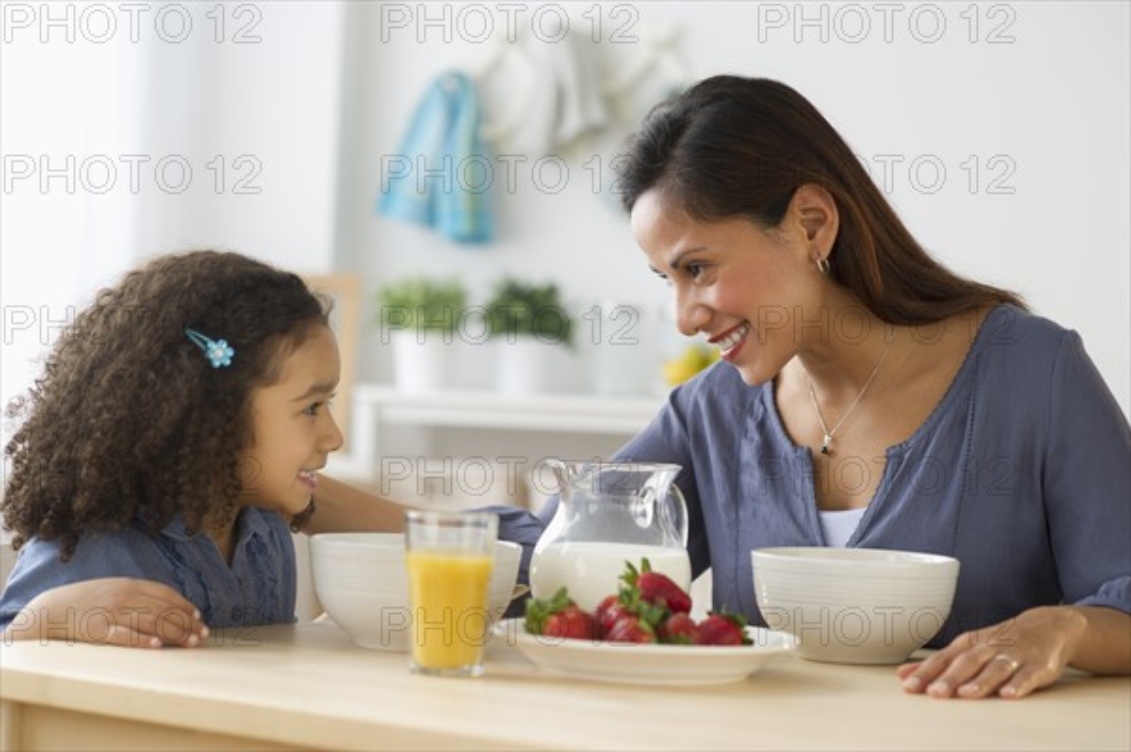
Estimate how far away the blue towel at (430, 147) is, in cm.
572.6
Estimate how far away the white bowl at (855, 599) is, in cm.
252.7
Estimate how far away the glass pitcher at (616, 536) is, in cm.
250.1
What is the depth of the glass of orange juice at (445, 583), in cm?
237.1
